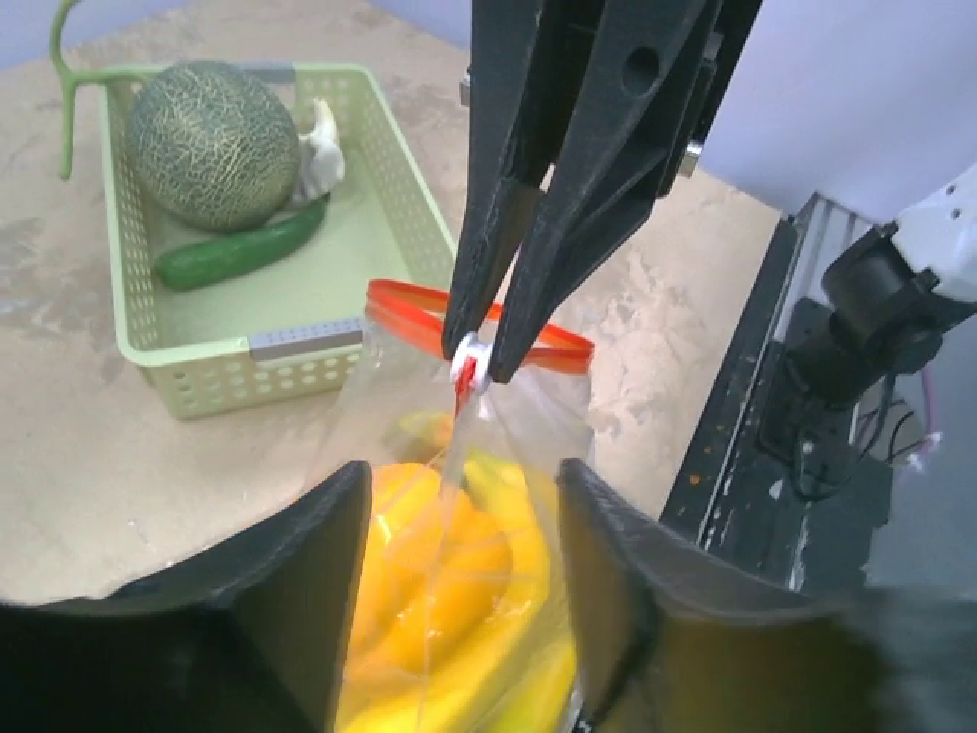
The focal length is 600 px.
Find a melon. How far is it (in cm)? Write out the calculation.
Location: (211, 138)
Endpoints: (156, 202), (269, 88)
Span in pixels = sqrt((269 - 156)**2 + (202 - 88)**2) = 161 px
Actual span ~ 11.5 cm
Distance from the camera = focal length * actual span / span in pixels = 600 * 11.5 / 161 = 42.9 cm
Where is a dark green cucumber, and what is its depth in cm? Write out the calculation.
Location: (216, 260)
Endpoints: (161, 279), (319, 224)
Span in pixels = sqrt((319 - 161)**2 + (279 - 224)**2) = 167 px
Actual span ~ 12.9 cm
Distance from the camera = focal length * actual span / span in pixels = 600 * 12.9 / 167 = 46.3 cm
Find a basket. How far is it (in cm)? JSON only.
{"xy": [272, 335], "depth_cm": 33.6}
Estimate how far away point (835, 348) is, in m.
0.46
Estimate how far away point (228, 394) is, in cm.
37.4
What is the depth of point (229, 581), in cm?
7.6
